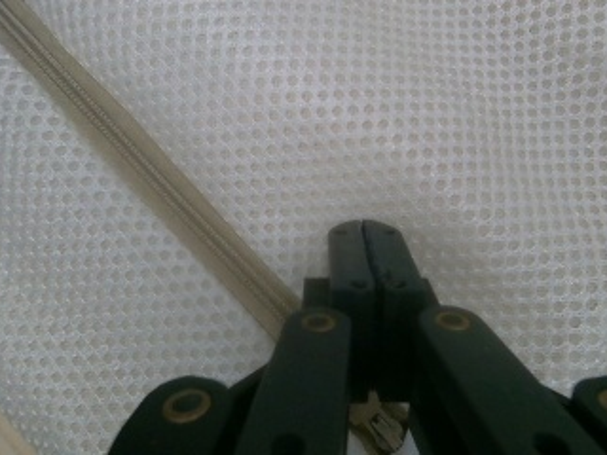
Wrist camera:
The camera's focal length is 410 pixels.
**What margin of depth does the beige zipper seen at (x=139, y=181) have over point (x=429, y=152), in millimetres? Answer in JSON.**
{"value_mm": 25}

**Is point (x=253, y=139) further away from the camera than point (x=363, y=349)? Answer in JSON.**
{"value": true}

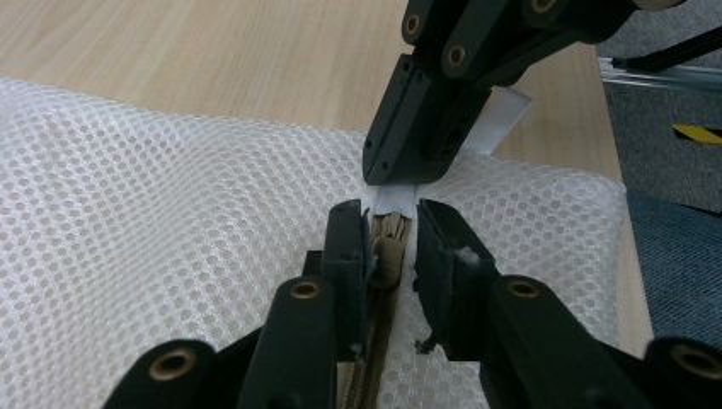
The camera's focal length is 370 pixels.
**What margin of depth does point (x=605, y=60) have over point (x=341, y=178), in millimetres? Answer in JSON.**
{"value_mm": 882}

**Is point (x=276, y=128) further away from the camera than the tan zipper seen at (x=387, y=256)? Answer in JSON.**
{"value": true}

